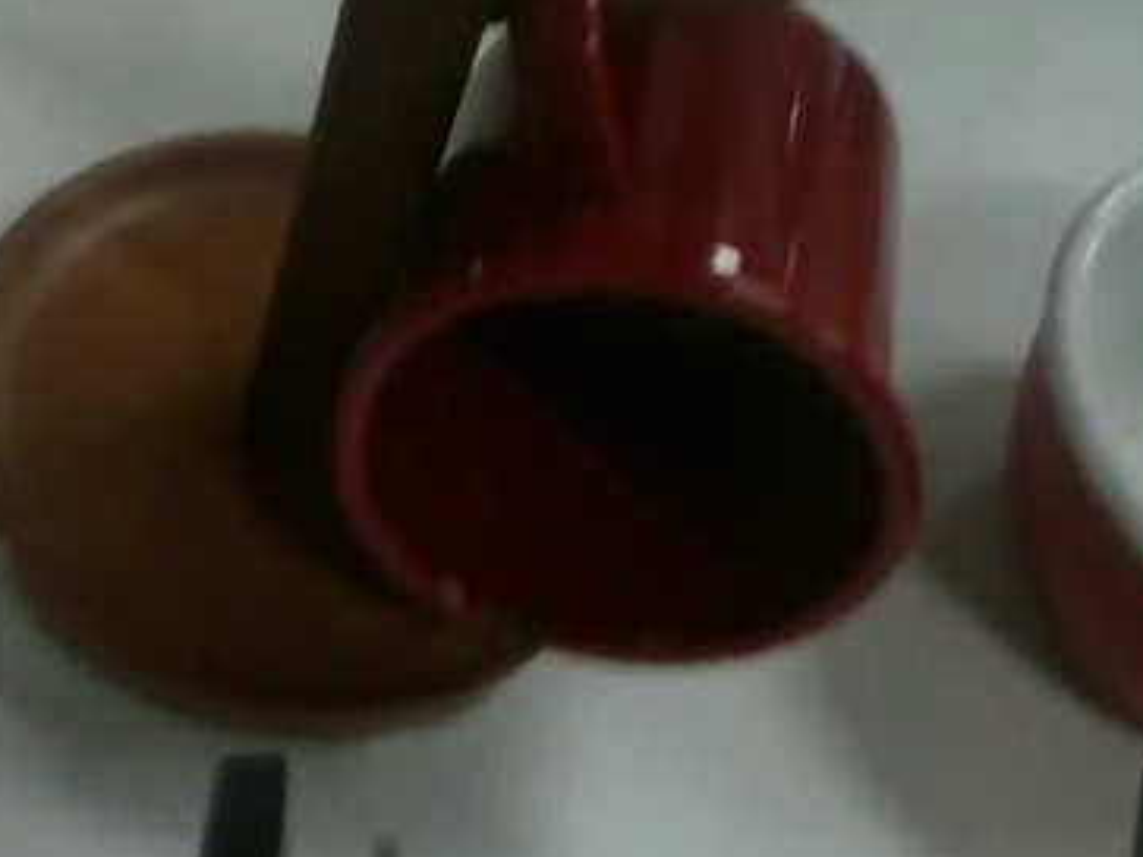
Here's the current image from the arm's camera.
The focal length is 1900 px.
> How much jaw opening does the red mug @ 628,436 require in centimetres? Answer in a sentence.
The span of the red mug @ 628,436 from edge to edge is 8.7 centimetres.
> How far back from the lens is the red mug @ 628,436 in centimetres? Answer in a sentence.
The red mug @ 628,436 appears at a camera distance of 39.1 centimetres.
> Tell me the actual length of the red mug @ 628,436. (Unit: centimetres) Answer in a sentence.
The span of the red mug @ 628,436 along its longest direction is 12.4 centimetres.
